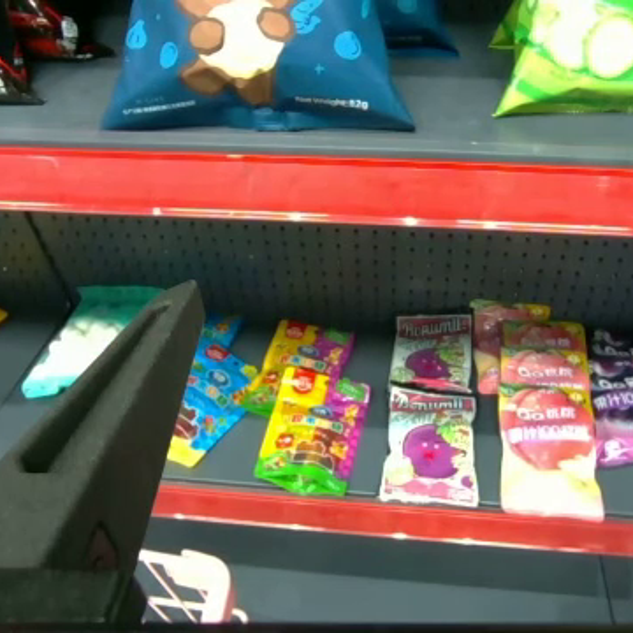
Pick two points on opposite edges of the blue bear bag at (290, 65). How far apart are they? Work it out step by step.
Actual size ≈ 17.2 cm
Opposite edges: (123, 65), (387, 65)
Size in the image = 387 - 123 = 264 px
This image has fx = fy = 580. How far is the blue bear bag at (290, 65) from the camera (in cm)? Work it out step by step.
Depth = focal length × actual size / size in the image = 580 × 17.2 / 264 = 37.8 cm
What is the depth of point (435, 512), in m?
0.64
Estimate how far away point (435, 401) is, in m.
0.74
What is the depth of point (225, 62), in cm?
36.0
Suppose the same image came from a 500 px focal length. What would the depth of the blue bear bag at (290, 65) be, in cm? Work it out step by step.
Depth = focal length × actual size / size in the image = 500 × 17.2 / 264 = 32.6 cm
